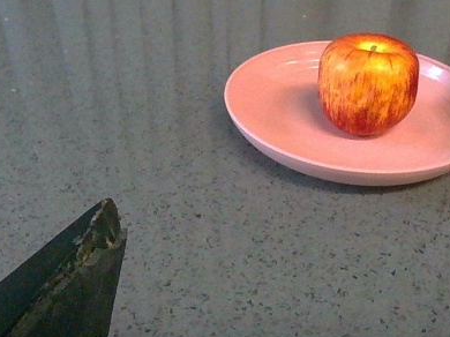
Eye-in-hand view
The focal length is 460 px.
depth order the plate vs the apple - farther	The plate.
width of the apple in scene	6.5 cm.
